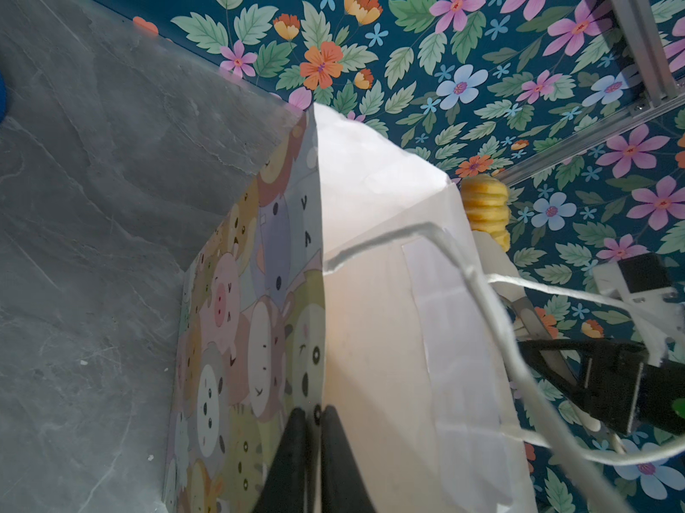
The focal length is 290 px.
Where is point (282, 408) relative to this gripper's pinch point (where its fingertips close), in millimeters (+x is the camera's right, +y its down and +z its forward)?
(-12, -2, 5)

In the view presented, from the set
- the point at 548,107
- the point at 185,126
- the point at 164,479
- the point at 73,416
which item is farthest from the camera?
the point at 548,107

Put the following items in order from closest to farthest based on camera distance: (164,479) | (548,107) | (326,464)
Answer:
(326,464), (164,479), (548,107)

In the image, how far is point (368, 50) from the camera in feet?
1.56

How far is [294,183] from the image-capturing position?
116 millimetres

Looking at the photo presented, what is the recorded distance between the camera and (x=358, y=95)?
0.55 meters

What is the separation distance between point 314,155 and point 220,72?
448 millimetres

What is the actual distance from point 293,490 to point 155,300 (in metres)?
0.30

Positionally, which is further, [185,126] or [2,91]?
[185,126]

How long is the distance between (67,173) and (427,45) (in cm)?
53.0

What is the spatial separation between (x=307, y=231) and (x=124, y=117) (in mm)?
370

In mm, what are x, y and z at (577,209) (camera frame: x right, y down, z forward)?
(538, -101, 712)

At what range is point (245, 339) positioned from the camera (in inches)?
5.36

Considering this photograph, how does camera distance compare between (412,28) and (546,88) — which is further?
(546,88)

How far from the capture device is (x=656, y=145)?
0.63 m

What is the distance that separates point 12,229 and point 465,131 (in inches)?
29.64

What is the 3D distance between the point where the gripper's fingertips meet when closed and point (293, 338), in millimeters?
27

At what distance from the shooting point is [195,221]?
1.137 feet

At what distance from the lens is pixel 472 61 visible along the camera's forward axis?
1.703ft

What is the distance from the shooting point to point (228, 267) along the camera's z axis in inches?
6.57

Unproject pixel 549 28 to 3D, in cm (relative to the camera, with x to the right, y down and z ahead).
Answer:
(32.6, -33.7, 48.7)

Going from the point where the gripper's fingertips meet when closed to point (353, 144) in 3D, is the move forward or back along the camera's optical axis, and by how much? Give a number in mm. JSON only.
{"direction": "forward", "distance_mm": 52}

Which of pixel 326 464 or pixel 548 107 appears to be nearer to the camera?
pixel 326 464

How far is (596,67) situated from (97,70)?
796 millimetres

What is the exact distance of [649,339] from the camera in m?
0.26

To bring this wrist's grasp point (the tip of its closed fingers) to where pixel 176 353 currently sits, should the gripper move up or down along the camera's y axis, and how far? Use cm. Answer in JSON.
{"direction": "down", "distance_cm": 4.4}

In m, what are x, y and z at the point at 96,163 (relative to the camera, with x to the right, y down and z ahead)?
(-0.272, -0.097, 0.294)
